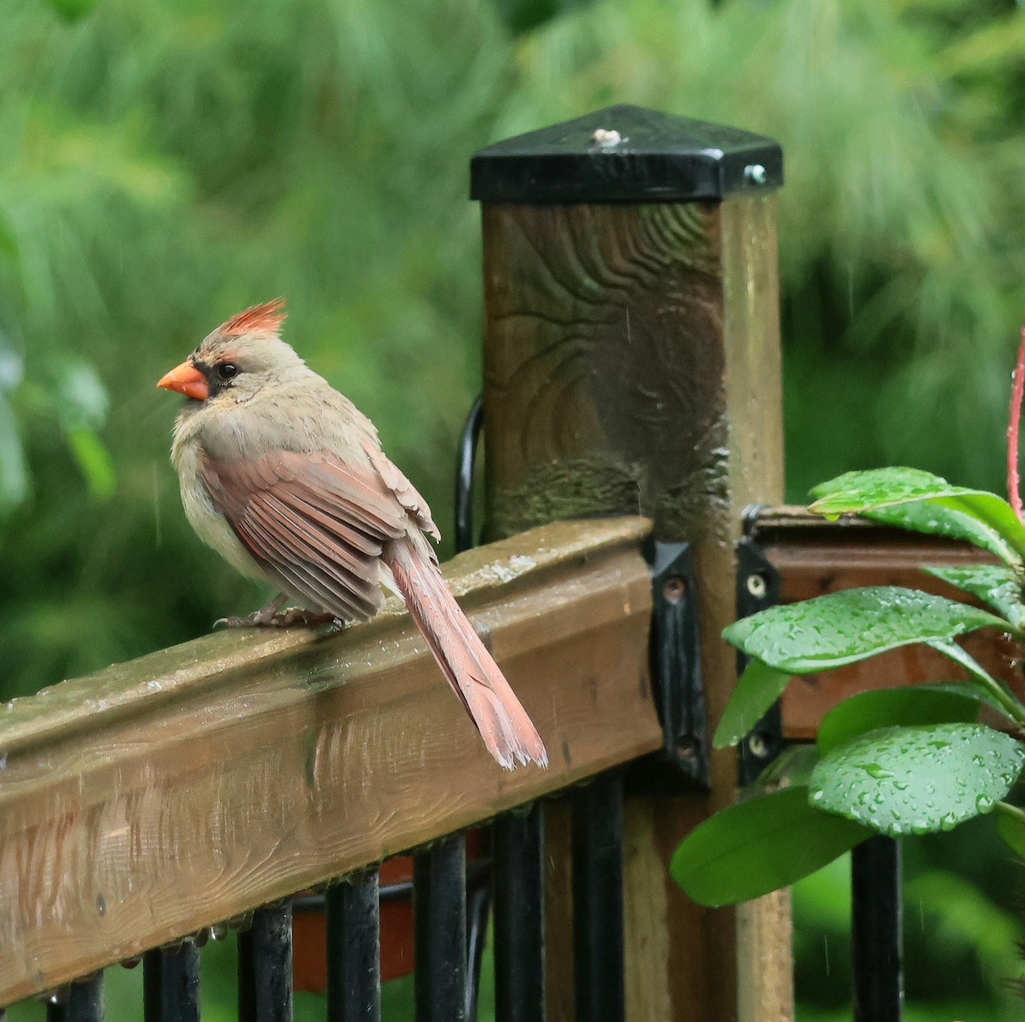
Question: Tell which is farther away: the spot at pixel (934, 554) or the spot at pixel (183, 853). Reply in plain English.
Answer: The spot at pixel (934, 554) lies farther out.

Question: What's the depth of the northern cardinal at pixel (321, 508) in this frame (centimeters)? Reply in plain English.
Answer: Approximately 97.2 centimeters.

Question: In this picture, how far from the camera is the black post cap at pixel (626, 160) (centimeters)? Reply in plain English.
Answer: Somewhere near 92.9 centimeters.

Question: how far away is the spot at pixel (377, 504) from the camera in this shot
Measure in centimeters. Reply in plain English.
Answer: 95.9 centimeters or so.

